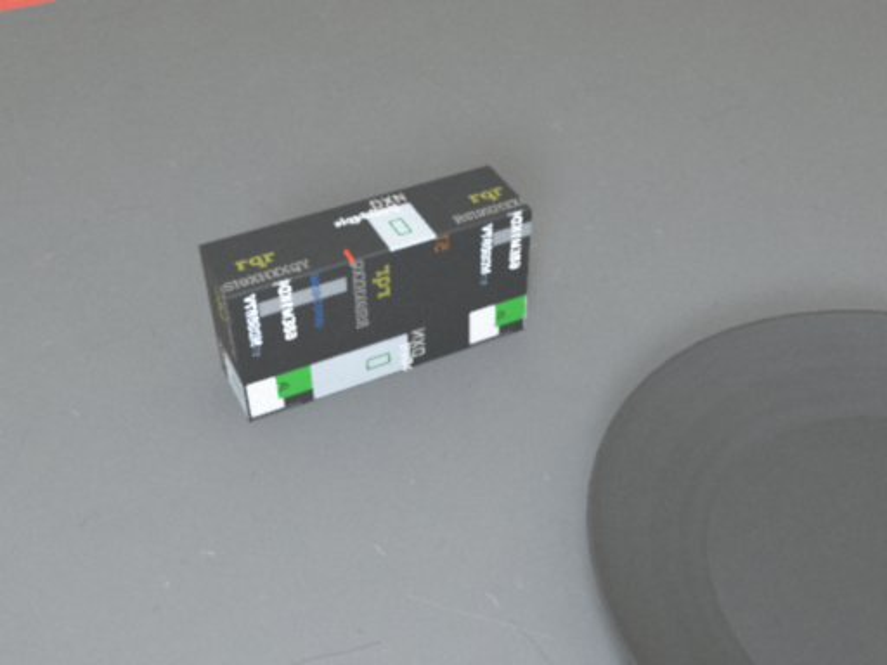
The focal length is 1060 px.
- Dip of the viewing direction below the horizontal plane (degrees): 42
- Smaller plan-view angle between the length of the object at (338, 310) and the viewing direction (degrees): 64
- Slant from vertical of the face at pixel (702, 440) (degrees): 70
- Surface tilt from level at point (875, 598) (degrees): 0
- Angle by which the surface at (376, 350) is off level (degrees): 90
